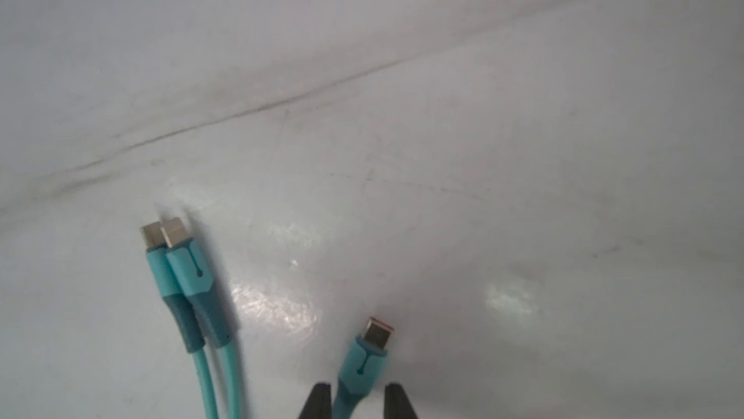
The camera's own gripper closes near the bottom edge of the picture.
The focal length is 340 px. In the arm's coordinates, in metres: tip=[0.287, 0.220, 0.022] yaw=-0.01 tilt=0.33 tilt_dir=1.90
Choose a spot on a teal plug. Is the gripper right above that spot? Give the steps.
Teal plug: pixel (365, 359)
Where the gripper would land: (362, 387)
Gap right in the image ≈ 0.001 m
Gap up in the image ≈ 0.009 m
Image right, in the arm's axes = (cos(yaw), sin(yaw)) = (cos(-0.01), sin(-0.01)) = (1.000, -0.010)
Image up, in the arm's axes = (-sin(yaw), cos(yaw)) = (0.010, 1.000)
Move = gap right * image right + gap up * image up = 0.001 * (1.000, -0.010) + 0.009 * (0.010, 1.000) = (0.001, 0.009) m
Goal = tip + move = (0.287, 0.220) + (0.001, 0.009) = (0.288, 0.229) m
Distance to move = sqrt(0.001^2 + 0.009^2) = 0.009 m
Lined up (within 0.02 m)? 0.009 < 0.02, so yes
